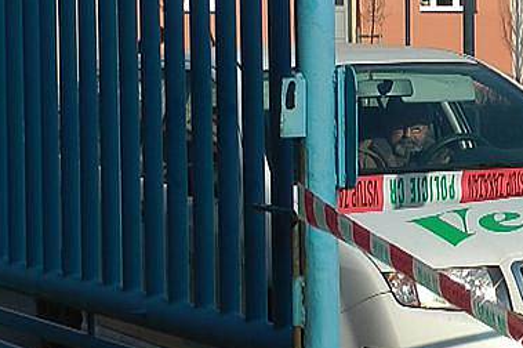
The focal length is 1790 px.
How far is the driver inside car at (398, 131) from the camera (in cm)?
732.8
